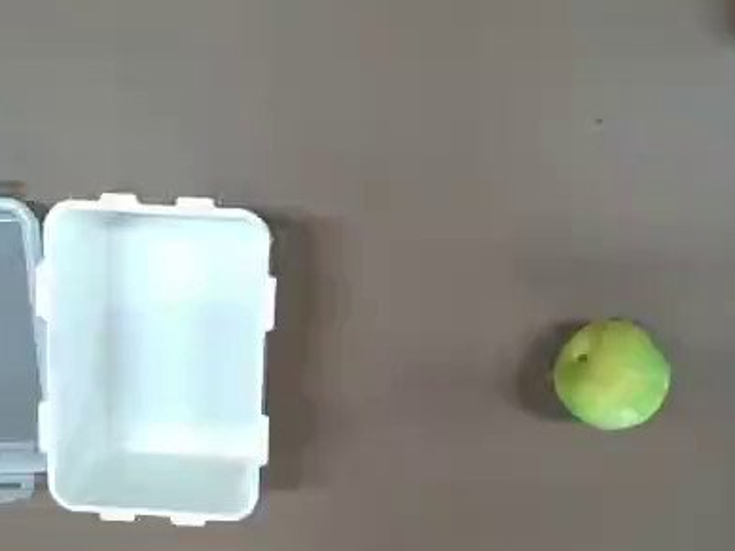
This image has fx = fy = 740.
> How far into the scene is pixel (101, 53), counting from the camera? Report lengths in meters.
Roughly 0.568 meters from the viewpoint.
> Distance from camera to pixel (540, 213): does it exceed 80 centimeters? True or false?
False
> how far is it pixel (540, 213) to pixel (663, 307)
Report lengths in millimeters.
Just about 128 millimeters.
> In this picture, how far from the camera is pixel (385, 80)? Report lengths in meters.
The camera is 0.578 meters from pixel (385, 80).
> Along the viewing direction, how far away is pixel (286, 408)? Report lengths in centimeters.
Pixel (286, 408) sits about 60.1 centimeters away.
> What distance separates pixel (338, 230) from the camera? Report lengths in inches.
The camera is 23.2 inches from pixel (338, 230).
